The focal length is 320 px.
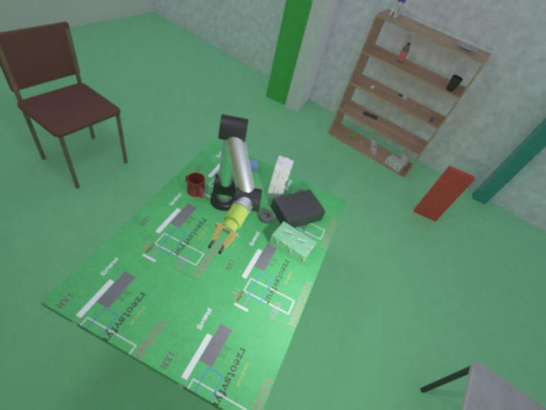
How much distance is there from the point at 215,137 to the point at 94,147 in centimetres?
95.4

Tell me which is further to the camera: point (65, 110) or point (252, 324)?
point (65, 110)

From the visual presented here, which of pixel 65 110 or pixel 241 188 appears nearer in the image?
pixel 241 188

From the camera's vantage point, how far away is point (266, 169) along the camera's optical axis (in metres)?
1.67

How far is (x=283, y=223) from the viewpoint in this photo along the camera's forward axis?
1.37 m

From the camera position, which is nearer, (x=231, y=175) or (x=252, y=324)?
(x=252, y=324)

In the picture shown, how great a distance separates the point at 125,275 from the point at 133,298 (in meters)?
0.09

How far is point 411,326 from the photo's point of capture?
2029mm

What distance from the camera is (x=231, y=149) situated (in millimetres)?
1152

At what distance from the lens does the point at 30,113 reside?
1917 mm

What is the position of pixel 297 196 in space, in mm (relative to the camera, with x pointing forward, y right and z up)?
(1494, 112, 39)

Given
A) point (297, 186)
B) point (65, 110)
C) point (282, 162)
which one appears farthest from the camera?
point (65, 110)

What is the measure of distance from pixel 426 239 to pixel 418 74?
1307mm

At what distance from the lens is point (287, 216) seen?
1.40 meters

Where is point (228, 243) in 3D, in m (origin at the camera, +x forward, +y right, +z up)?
(1.048, -0.145, -0.125)

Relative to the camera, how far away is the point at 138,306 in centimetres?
108.6

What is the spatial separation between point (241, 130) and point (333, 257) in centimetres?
139.8

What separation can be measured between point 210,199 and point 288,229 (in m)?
0.37

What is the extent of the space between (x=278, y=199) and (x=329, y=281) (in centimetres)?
91.6

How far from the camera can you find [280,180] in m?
1.45

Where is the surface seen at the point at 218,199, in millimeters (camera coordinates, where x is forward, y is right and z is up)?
(1422, -242, 23)

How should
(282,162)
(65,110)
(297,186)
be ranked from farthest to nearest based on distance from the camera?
(65,110) > (297,186) > (282,162)

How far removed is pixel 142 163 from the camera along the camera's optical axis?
8.095 feet
